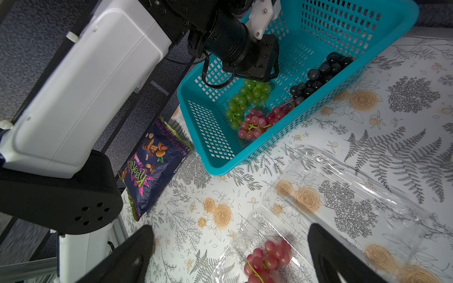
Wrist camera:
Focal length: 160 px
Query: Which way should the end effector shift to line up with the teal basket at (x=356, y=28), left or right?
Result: Right, no doubt.
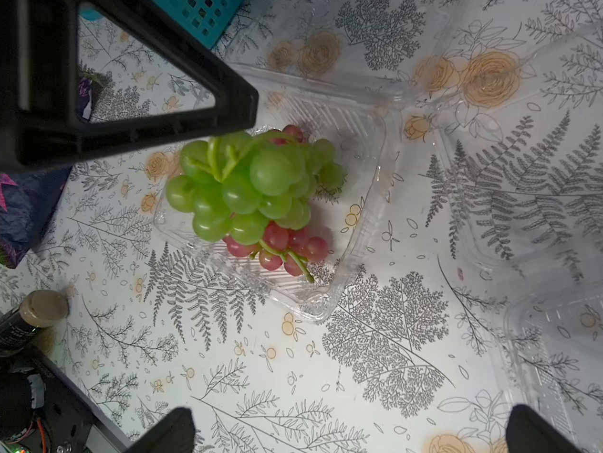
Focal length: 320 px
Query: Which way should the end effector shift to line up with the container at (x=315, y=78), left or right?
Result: Left, no doubt.
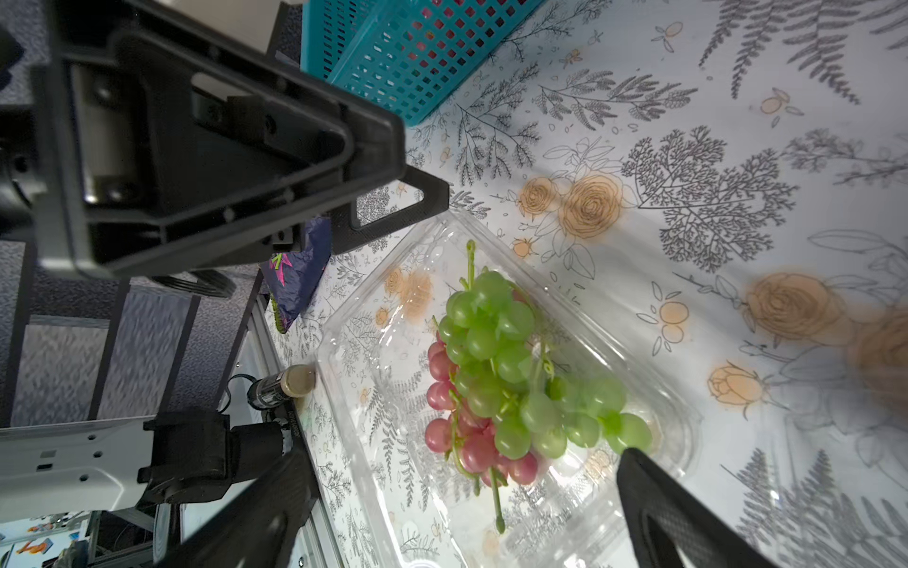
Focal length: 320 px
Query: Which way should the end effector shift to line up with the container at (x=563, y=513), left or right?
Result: Right, no doubt.
